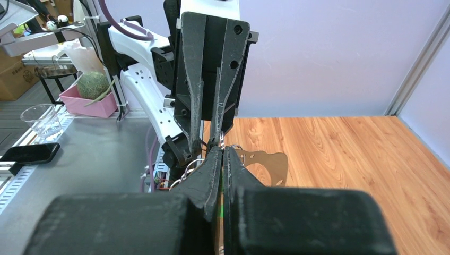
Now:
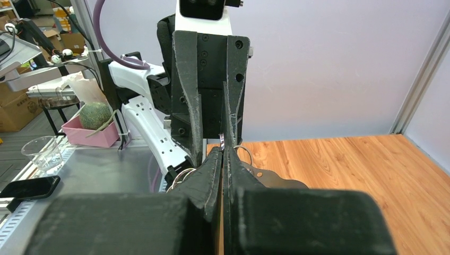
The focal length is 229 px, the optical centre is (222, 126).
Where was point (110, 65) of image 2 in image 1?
[109, 29]
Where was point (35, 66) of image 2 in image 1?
[30, 31]
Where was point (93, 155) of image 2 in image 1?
[91, 125]
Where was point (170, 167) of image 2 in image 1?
[168, 137]
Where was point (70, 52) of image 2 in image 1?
[66, 18]
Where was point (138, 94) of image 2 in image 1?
[138, 62]
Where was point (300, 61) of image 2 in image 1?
[301, 38]
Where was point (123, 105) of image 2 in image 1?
[122, 72]
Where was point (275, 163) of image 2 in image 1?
[270, 139]
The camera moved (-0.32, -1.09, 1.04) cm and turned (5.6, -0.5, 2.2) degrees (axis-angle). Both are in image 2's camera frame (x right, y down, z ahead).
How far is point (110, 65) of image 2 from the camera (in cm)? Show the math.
Match in image 1: (109, 29)
Lens distortion: small
Corrected for the turn = (109, 29) rotated by (-5.6, 0.5, -2.2) degrees = (112, 59)
Disparity in y = 59 - 65 = -6 px, too small to triangulate
Depth by eye: about 47.7 cm
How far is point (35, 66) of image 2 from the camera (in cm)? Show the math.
Match in image 1: (30, 31)
Lens distortion: small
Corrected for the turn = (30, 31) rotated by (-5.6, 0.5, -2.2) degrees = (37, 64)
Disparity in x = 37 - 35 = 2 px, too small to triangulate
Depth by eye: about 57.7 cm
